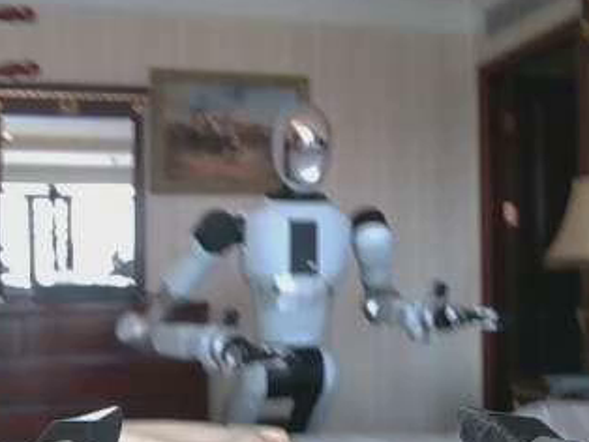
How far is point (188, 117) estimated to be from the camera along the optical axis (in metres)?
3.612

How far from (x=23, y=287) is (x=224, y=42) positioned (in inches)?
60.71

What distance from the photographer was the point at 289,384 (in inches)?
75.89

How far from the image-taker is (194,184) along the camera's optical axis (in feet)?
11.812

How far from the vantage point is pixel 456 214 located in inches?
157.56

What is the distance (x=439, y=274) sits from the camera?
156.37 inches

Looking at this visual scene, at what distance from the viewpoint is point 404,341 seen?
3.894 m

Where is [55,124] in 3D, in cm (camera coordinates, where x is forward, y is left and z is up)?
(339.4, 110.9, 44.7)

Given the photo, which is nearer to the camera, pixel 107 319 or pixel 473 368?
pixel 107 319

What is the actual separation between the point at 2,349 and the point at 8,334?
0.064 m

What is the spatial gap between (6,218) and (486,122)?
2473mm

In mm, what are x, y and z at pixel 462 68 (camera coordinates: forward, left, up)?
(4074, -900, 819)

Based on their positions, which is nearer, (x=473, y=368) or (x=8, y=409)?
(x=8, y=409)

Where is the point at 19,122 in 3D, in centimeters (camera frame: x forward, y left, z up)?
(334.7, 126.1, 45.1)

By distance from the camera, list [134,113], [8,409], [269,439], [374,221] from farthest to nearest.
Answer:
[134,113] → [8,409] → [374,221] → [269,439]

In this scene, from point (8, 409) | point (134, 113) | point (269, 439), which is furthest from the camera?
point (134, 113)

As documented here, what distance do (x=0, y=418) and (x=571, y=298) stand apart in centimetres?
282.4

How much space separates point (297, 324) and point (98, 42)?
2.202 metres

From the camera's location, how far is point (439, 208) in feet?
13.049

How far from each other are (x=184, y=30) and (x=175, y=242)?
104.7 centimetres

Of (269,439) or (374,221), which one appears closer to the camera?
(269,439)

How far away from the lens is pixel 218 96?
366.5 cm

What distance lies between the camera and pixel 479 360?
13.045 feet
